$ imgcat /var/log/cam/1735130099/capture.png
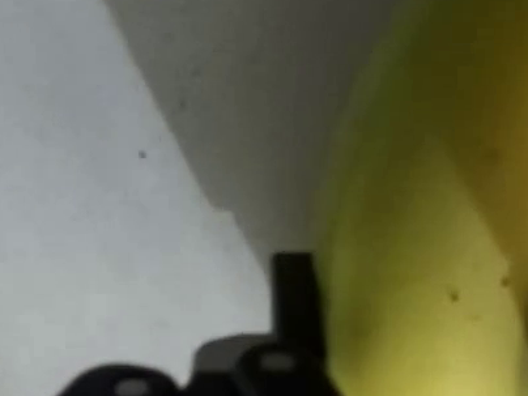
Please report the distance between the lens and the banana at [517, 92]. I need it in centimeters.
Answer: 13.4
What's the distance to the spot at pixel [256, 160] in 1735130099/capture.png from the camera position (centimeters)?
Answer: 17.2
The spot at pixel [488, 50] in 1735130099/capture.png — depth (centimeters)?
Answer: 13.4
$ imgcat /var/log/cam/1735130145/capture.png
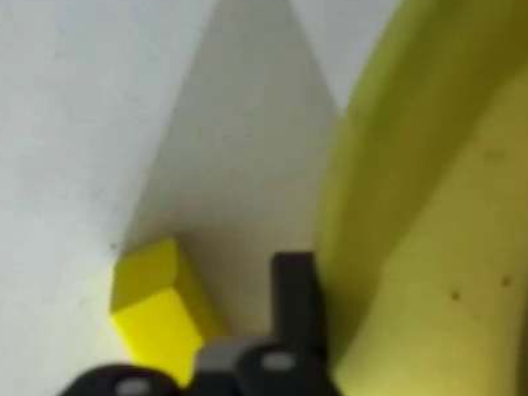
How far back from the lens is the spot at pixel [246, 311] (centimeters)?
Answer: 21.2
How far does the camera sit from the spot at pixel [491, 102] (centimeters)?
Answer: 13.9
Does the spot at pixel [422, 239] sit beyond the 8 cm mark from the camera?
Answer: Yes.
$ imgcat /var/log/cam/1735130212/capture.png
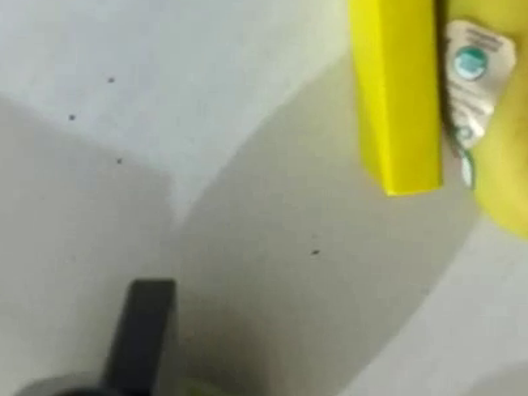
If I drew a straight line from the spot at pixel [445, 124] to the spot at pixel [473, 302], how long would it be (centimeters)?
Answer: 6.3
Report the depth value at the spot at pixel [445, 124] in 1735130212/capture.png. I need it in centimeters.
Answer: 24.6
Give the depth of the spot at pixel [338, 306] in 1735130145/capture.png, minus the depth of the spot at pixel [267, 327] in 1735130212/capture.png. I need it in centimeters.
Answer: -12.2
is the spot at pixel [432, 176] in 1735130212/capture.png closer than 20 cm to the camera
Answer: No.
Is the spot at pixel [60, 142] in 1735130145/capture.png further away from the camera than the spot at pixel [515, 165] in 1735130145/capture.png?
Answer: Yes.
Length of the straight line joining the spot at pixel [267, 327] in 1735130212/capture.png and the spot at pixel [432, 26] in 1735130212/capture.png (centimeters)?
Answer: 9.8
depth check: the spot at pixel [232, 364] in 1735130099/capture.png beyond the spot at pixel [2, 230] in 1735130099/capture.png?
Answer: No.
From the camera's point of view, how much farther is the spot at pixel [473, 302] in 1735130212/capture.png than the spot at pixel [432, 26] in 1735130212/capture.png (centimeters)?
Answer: 5.3
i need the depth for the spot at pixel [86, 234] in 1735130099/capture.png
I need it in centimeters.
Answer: 17.6
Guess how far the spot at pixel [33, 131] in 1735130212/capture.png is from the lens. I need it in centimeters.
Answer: 24.8
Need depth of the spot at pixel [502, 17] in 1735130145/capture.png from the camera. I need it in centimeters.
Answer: 13.7
